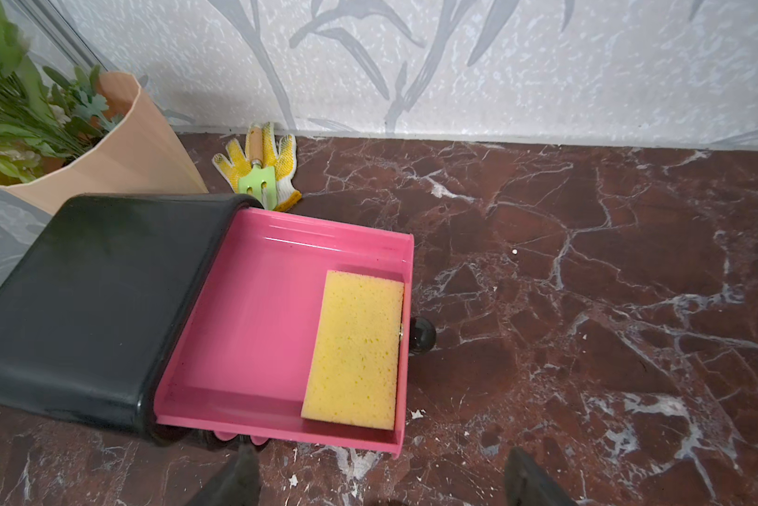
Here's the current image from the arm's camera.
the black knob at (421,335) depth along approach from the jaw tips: 0.154 metres
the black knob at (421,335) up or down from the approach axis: Down
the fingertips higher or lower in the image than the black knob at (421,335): Lower
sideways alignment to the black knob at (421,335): Right: 0.035 metres
